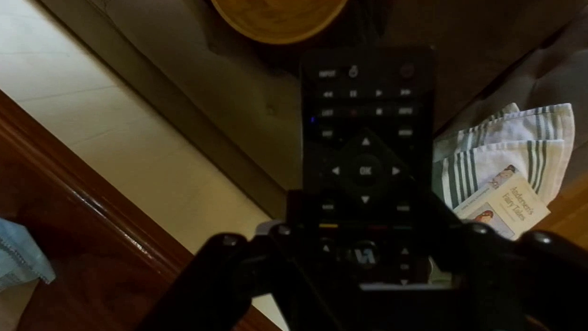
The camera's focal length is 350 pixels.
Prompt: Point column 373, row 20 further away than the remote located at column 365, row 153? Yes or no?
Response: yes

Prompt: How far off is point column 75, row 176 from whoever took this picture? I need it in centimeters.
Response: 33.5 cm

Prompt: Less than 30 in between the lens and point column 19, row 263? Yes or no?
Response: yes

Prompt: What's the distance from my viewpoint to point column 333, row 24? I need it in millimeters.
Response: 680 mm

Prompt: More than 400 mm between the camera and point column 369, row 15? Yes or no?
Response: yes

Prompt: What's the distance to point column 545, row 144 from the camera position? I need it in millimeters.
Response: 598 mm

